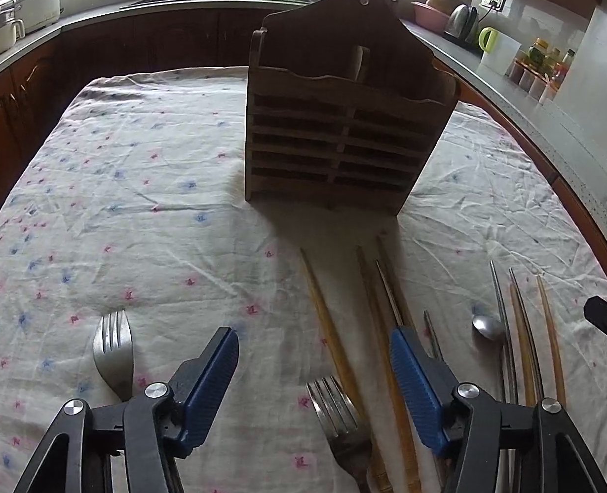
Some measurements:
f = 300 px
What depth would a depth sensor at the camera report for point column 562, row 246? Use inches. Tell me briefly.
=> About 12.0in.
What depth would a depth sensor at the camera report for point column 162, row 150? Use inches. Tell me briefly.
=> About 11.1in.
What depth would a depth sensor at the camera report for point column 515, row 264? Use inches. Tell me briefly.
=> About 10.4in.
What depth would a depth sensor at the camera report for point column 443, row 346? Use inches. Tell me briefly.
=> About 7.8in.
